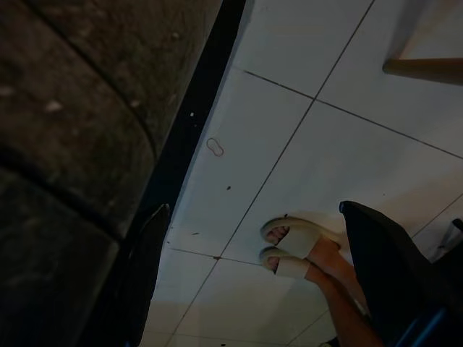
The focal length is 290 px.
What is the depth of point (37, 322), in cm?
6.0
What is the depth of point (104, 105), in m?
0.054
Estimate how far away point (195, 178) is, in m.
0.696
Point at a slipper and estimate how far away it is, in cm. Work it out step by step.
Position in the image: (304, 233)
Edge pixels: (292, 254), (306, 220)
Apparent size = sqrt((306 - 292)^2 + (254 - 220)^2) = 37 px
Physical size: about 10.5 cm
Depth = focal length * physical size / apparent size = 290 * 10.5 / 37 = 82.3 cm
